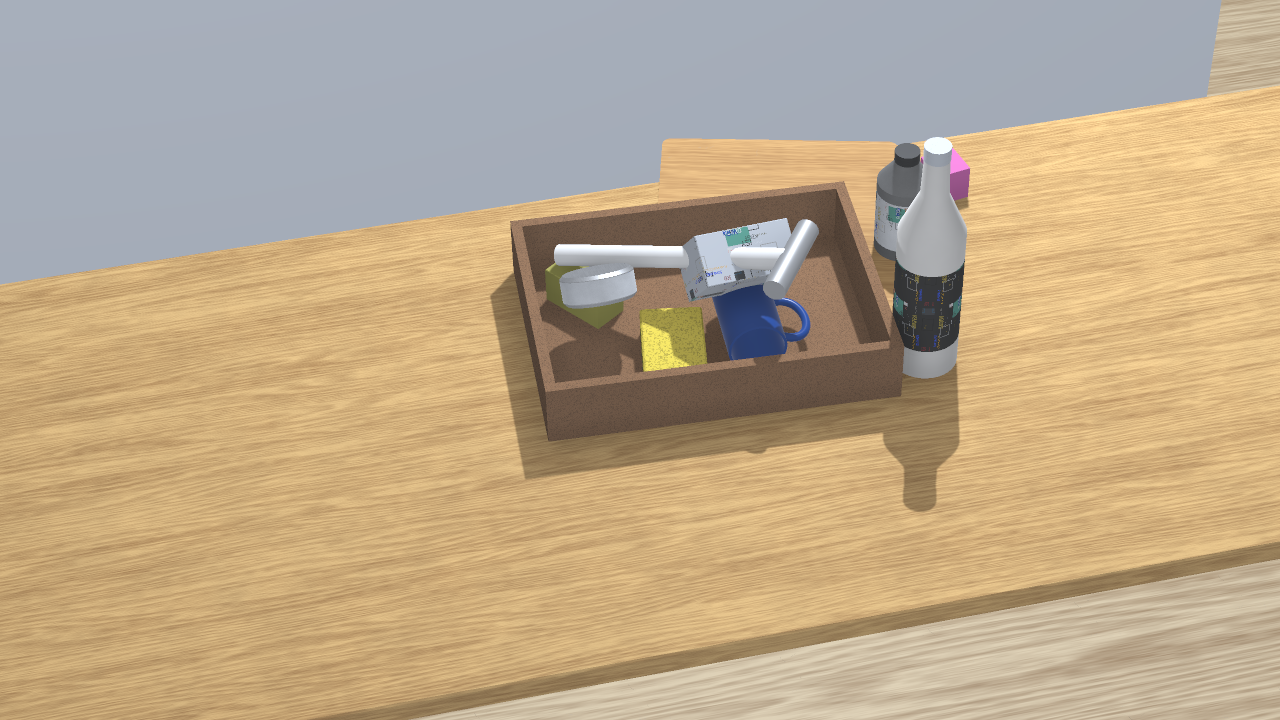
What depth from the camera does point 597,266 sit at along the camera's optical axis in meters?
2.985

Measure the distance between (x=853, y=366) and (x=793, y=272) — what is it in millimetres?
125

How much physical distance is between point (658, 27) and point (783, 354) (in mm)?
797

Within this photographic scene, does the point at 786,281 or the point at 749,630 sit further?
the point at 786,281

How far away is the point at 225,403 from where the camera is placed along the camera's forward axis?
9.691ft

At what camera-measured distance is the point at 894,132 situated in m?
3.743

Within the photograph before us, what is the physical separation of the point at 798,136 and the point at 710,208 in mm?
653

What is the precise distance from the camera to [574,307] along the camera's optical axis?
2.938m

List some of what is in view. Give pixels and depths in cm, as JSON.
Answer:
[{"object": "bottle", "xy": [930, 269], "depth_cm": 285.1}, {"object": "can", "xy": [598, 285], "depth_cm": 291.7}]

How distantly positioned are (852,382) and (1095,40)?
40.19 inches

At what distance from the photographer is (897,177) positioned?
3.047 meters

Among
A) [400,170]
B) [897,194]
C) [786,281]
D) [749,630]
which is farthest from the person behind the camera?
[400,170]

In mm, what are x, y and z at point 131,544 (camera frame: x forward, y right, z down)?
(2792, -543, 197)

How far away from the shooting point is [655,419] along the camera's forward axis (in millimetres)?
2898

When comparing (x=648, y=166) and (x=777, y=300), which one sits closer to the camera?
(x=777, y=300)

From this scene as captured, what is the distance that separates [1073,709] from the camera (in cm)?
379.6

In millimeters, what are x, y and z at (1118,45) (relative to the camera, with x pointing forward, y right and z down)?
(3729, 682, -448)

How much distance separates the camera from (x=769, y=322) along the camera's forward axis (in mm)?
2933
